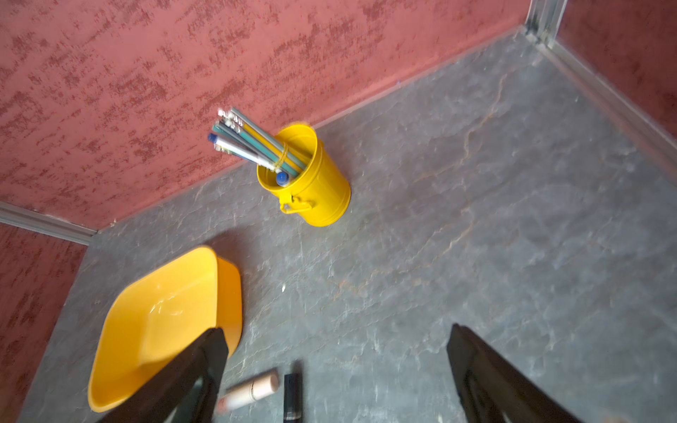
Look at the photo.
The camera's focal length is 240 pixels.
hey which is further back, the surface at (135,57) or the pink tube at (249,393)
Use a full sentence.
Of the surface at (135,57) and the pink tube at (249,393), the one farther from the camera is the surface at (135,57).
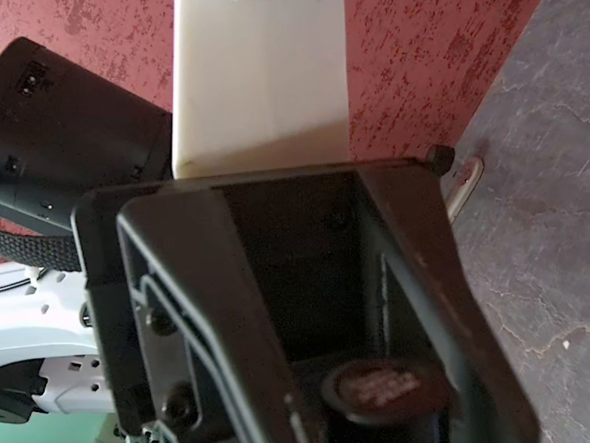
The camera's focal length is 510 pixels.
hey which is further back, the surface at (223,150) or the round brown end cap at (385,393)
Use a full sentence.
Of the surface at (223,150) and the round brown end cap at (385,393), the one farther from the camera is the surface at (223,150).
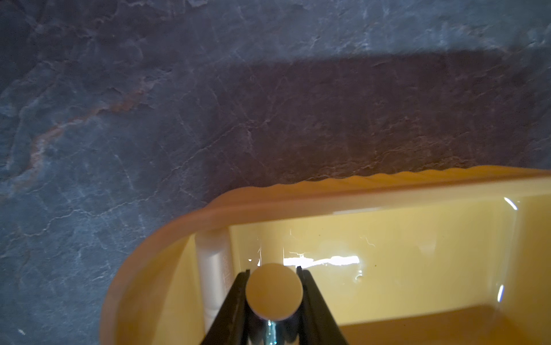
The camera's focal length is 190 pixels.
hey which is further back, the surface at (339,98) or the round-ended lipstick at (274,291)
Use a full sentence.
Of the surface at (339,98) and the round-ended lipstick at (274,291), the one farther from the camera is the surface at (339,98).
